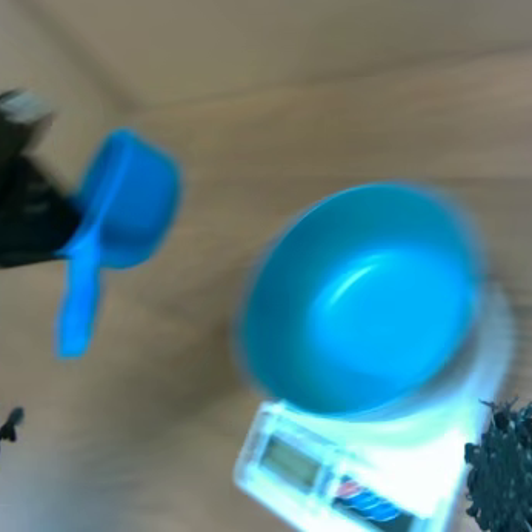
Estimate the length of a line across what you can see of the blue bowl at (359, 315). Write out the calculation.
Physical size: about 17.0 cm
Opposite edges: (269, 394), (454, 209)
Size in the image = sqrt((454 - 269)^2 + (394 - 209)^2) = 262 px
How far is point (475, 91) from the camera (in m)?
0.498
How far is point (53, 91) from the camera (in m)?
0.942
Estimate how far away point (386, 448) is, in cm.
33.7
